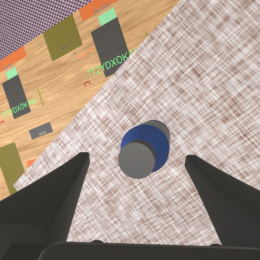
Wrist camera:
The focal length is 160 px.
<question>In this image, how far are the gripper's fingertips from the bottle?</question>
<answer>0.5 in</answer>
